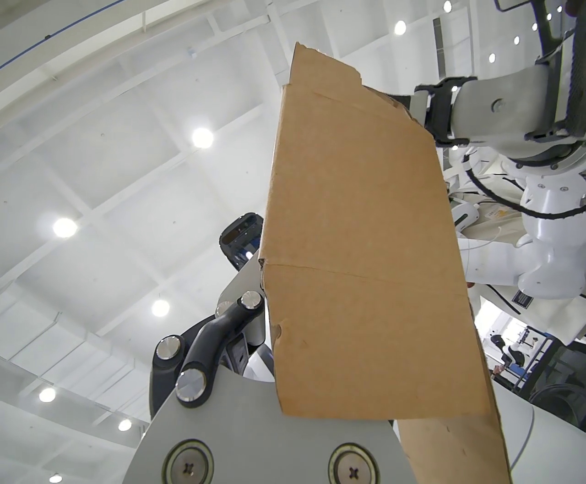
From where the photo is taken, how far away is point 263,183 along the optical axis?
8.758 feet

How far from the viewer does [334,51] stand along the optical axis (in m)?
2.330

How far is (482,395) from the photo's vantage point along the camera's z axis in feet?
0.236

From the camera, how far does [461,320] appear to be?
0.085 meters
